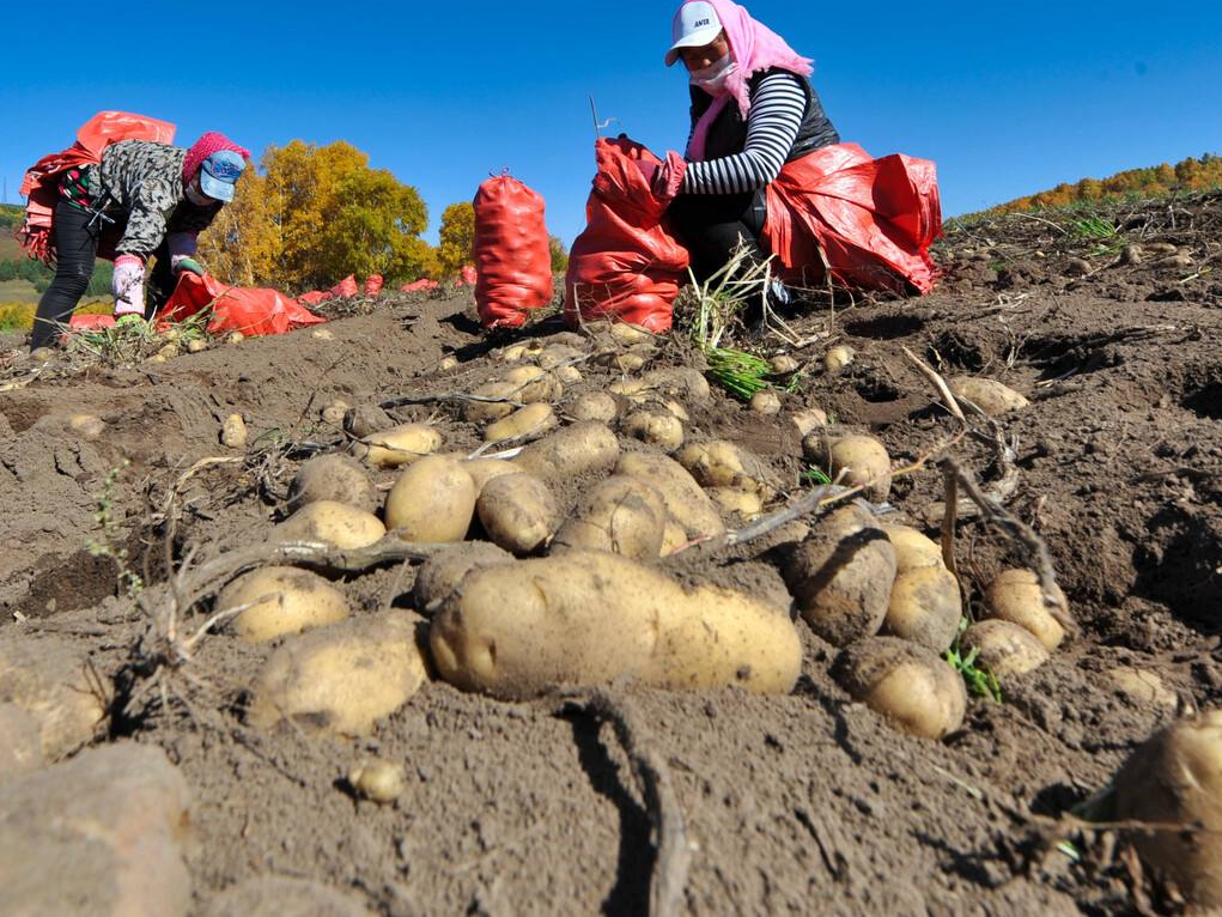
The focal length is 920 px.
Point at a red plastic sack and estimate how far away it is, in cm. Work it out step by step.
Pixel: (624, 246)
Edge pixels: (622, 137), (625, 321)
Span in the image = sqrt((625 - 622)^2 + (321 - 137)^2) = 184 px
Physical span ≈ 67.0 cm
Depth = focal length * physical span / span in the image = 920 * 67.0 / 184 = 335.0 cm
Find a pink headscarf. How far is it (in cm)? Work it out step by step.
Pixel: (747, 59)
Edge pixels: (701, 158), (758, 22)
Span in the image = sqrt((758 - 701)^2 + (158 - 22)^2) = 147 px
Physical span ≈ 53.9 cm
Depth = focal length * physical span / span in the image = 920 * 53.9 / 147 = 337.3 cm
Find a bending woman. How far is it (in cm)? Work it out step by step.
Pixel: (140, 222)
Edge pixels: (31, 331), (223, 138)
Span in the image = sqrt((223 - 31)^2 + (331 - 138)^2) = 272 px
Physical span ≈ 123.4 cm
Depth = focal length * physical span / span in the image = 920 * 123.4 / 272 = 417.4 cm
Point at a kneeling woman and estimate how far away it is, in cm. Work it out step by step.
Pixel: (783, 166)
Edge pixels: (668, 49), (901, 291)
Span in the image = sqrt((901 - 668)^2 + (291 - 49)^2) = 336 px
Physical span ≈ 124.5 cm
Depth = focal length * physical span / span in the image = 920 * 124.5 / 336 = 340.9 cm
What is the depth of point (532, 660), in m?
1.448
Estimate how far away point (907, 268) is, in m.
3.460
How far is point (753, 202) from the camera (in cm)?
338.9
